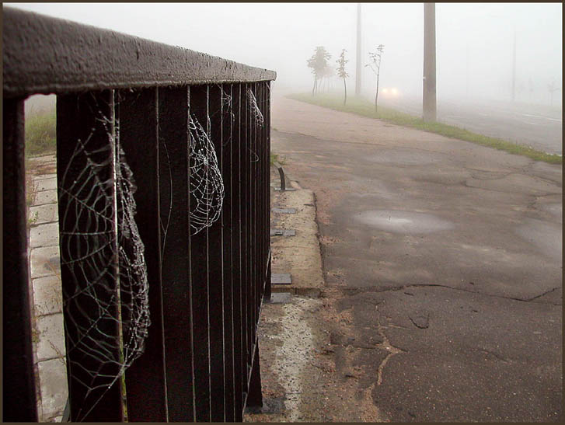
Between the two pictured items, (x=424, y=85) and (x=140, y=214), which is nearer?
(x=140, y=214)

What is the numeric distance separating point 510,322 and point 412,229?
7.95ft

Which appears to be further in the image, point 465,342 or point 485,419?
point 465,342

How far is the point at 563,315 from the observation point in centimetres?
426

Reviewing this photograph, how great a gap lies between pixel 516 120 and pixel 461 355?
31.4 metres

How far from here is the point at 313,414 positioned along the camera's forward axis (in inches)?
116

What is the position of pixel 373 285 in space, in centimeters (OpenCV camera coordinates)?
(69, 55, 471)

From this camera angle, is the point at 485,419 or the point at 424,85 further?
the point at 424,85

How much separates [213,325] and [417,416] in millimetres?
1898

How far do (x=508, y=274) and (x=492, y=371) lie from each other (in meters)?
1.85

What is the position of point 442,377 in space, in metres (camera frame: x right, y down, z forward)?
(0.86, 0.88, 3.33)

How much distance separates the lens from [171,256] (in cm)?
103

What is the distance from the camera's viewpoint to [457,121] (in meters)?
28.8

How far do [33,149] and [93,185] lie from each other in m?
5.75

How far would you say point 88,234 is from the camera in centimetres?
68

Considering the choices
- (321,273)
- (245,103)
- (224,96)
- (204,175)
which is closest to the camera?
(204,175)

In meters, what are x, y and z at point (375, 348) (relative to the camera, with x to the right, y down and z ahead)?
(0.55, 0.80, 3.66)

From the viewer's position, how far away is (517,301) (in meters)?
4.52

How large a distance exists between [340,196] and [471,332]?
4.26 m

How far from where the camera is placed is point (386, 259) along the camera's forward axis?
5.38 m

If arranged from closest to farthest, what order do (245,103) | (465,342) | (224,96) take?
(224,96) < (245,103) < (465,342)

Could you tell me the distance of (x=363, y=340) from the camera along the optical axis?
376cm

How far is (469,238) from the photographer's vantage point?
6.20 metres
